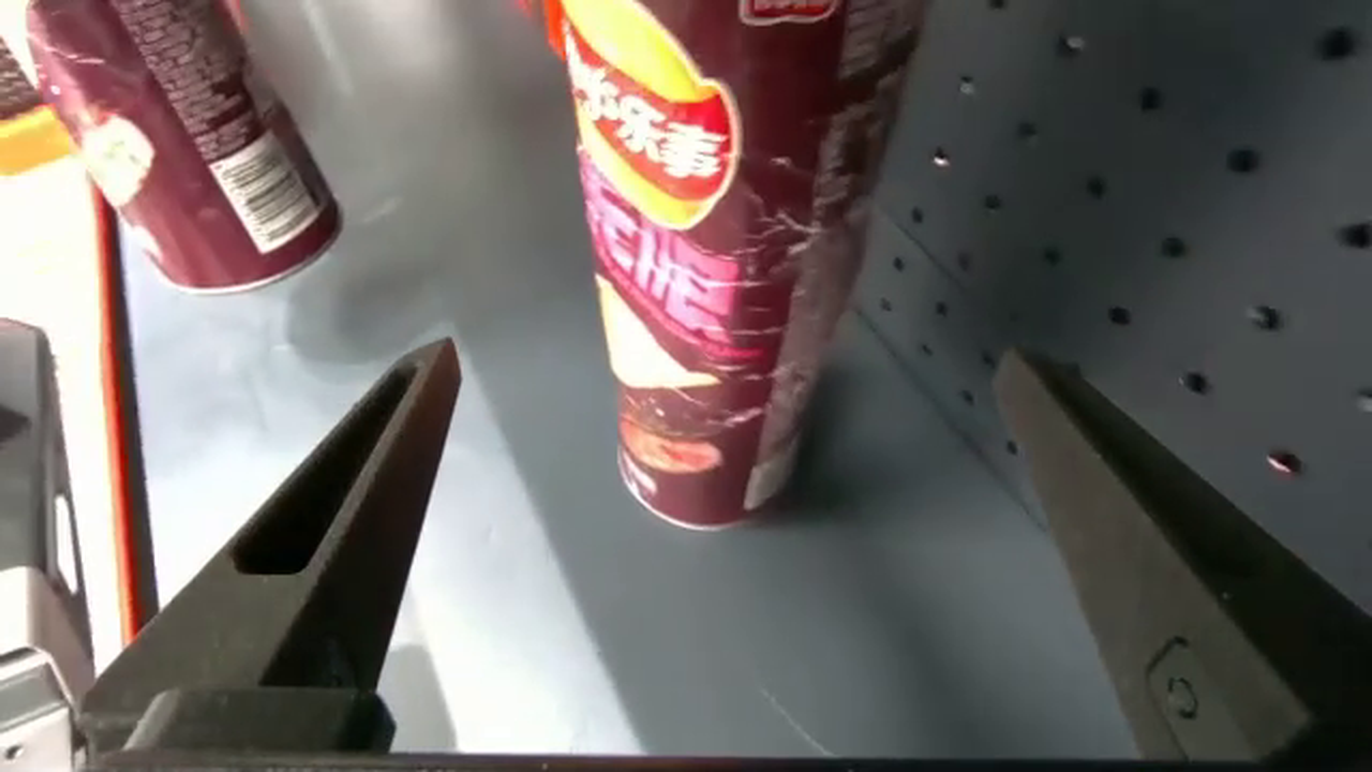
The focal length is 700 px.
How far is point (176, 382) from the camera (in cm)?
29.9
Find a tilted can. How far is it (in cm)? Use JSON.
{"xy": [185, 129], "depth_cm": 21.5}
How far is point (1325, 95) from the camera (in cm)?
12.9
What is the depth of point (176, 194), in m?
0.22
